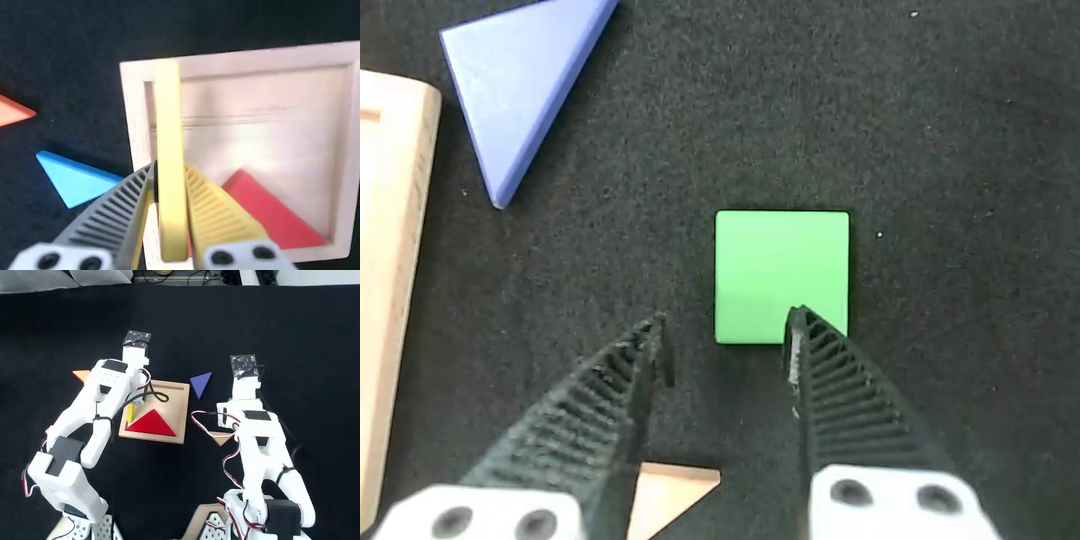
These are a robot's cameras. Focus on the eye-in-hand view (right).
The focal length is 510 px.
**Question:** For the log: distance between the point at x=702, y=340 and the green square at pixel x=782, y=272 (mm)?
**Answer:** The straight-line distance between the point at x=702, y=340 and the green square at pixel x=782, y=272 is 30 mm.

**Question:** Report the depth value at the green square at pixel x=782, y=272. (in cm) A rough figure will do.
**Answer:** The camera sees the green square at pixel x=782, y=272 at a depth of 14 cm.

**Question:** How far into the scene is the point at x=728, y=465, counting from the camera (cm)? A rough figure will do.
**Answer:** The point at x=728, y=465 sits 14 cm from the camera.

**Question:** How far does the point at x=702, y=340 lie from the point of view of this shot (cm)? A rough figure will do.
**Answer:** Along the camera's viewing axis, the point at x=702, y=340 is 14 cm out.

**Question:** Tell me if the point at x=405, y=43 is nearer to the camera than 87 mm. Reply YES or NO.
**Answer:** NO.

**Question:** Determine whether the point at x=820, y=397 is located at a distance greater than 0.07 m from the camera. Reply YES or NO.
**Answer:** YES.

